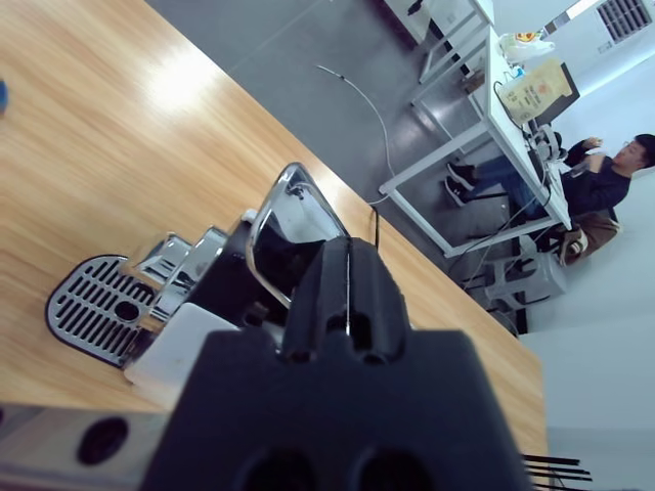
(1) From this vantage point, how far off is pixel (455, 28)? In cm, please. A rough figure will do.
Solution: ~341 cm
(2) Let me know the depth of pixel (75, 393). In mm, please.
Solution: ~241 mm
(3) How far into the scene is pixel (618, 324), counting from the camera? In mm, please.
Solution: ~2044 mm
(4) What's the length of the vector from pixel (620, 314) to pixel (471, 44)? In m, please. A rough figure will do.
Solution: ~2.97 m
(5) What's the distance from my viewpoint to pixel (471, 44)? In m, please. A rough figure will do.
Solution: ~3.22 m
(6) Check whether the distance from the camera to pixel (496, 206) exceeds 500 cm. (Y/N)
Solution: N
